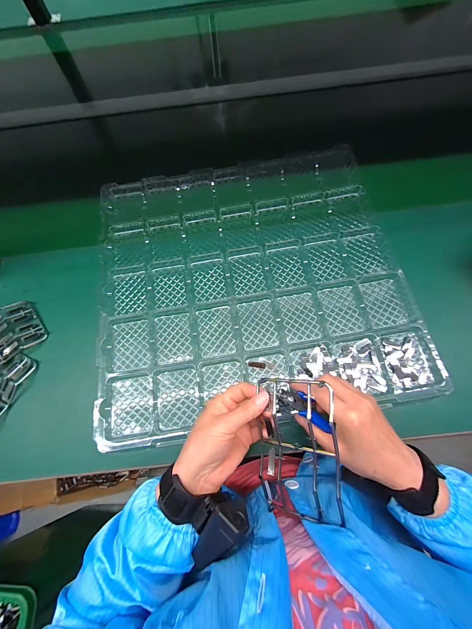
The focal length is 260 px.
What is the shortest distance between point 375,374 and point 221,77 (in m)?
1.351

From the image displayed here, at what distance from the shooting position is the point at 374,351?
400 millimetres

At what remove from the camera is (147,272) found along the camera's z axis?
463 millimetres

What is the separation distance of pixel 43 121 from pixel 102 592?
897 mm

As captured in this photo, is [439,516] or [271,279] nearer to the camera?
[439,516]

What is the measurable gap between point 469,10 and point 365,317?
6.139 ft

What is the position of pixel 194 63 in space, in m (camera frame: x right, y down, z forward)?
(-0.170, -1.033, 1.054)

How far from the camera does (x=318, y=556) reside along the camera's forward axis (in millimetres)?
236

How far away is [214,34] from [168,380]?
131.1 centimetres

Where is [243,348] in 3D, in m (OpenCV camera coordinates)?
(0.012, 0.055, 0.414)

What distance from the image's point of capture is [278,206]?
0.508 m

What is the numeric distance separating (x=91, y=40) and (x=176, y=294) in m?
1.084

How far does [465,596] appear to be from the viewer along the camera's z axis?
0.672 feet

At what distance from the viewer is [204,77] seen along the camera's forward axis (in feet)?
3.604

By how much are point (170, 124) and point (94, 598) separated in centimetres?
156.3

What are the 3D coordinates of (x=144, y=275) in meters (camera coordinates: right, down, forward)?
(-0.167, -0.072, 0.468)

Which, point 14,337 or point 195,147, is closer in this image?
point 14,337

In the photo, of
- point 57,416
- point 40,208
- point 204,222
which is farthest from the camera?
point 40,208

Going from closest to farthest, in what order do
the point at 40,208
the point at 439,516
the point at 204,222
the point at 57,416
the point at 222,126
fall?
the point at 439,516 → the point at 57,416 → the point at 204,222 → the point at 40,208 → the point at 222,126

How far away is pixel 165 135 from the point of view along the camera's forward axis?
126.2 cm

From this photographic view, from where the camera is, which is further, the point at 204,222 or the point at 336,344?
the point at 204,222

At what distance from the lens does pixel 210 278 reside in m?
0.461

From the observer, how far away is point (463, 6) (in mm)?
1200
